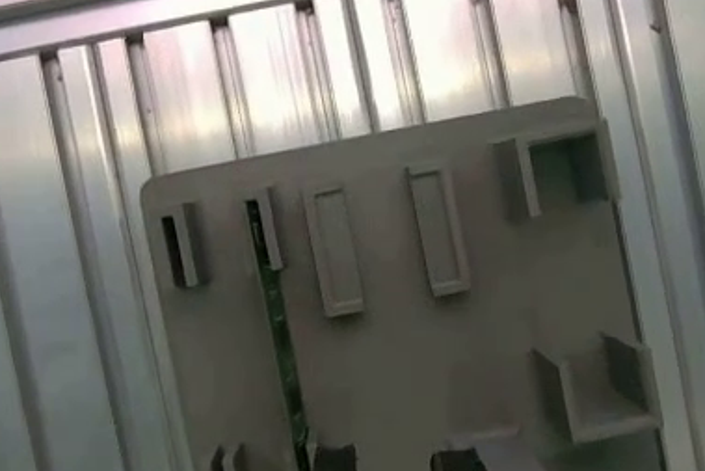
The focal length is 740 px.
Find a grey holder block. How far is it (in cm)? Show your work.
Pixel: (598, 391)
Endpoints: (546, 399), (651, 375)
Size in pixels = √((651 − 546)² + (399 − 375)²) = 108 px
Physical size ≈ 4.4 cm
Depth = focal length × physical size ÷ size in pixels = 740 × 4.4 ÷ 108 = 30.1 cm
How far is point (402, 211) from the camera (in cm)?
33.0
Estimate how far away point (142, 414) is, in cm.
33.9
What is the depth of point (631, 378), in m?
0.308
